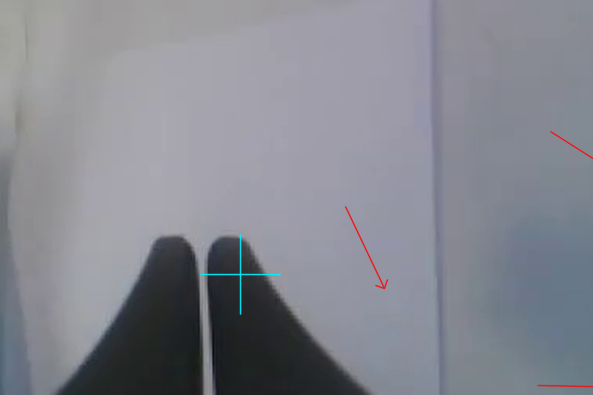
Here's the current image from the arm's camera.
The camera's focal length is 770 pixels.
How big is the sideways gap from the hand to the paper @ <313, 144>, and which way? 1.0 inches right.
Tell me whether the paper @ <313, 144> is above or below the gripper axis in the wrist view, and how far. 0.3 inches up.
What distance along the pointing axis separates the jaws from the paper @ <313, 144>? 1.8 inches.
